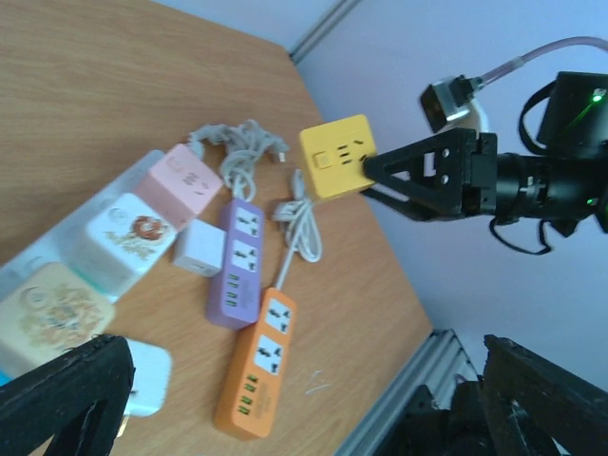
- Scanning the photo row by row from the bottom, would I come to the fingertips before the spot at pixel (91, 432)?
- no
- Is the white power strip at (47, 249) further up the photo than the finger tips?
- yes
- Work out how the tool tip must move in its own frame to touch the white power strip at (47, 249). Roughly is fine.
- 21 centimetres left, 7 centimetres down, 18 centimetres forward
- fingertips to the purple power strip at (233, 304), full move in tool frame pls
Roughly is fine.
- 8 centimetres left, 18 centimetres down, 25 centimetres forward
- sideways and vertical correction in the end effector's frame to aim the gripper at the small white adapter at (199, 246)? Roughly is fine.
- 11 centimetres left, 12 centimetres down
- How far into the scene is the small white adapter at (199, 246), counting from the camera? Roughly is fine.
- 40 centimetres
